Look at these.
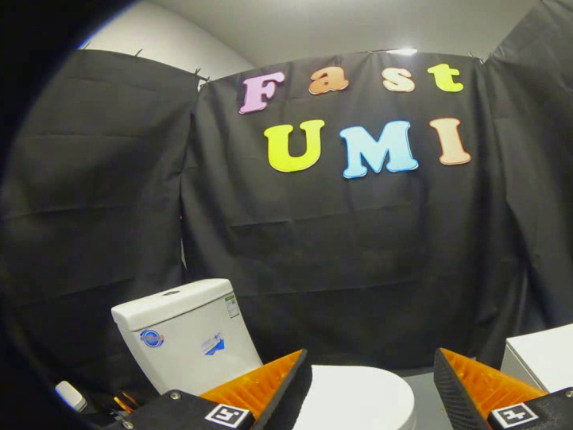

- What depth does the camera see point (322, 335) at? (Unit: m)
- 1.188m
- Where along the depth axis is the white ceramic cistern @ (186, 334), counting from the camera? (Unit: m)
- 0.518m
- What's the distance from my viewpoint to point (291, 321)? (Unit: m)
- 1.256m
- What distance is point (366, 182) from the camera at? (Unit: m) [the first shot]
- 1.193m
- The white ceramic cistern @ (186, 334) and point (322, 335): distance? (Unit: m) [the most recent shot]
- 0.885m
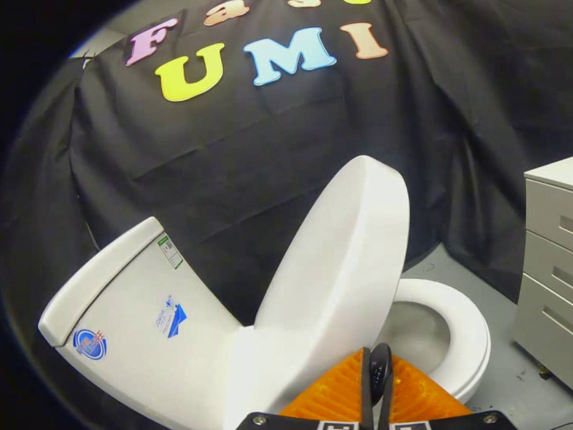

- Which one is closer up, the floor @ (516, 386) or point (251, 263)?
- the floor @ (516, 386)
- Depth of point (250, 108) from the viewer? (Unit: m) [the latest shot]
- 1.026m
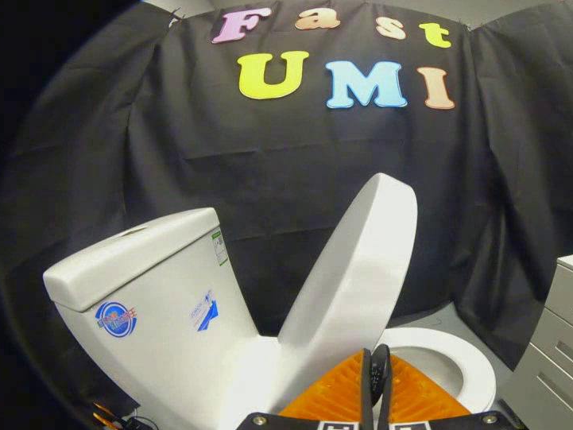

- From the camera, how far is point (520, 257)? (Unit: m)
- 0.753m
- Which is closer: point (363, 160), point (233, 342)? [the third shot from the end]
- point (233, 342)
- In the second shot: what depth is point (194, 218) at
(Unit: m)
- 1.102m
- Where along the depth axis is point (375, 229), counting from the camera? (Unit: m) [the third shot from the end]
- 1.145m
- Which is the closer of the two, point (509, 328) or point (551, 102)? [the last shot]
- point (551, 102)
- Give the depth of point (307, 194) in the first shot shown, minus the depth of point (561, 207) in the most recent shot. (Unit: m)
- 0.744m
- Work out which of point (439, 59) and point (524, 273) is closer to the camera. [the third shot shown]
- point (524, 273)
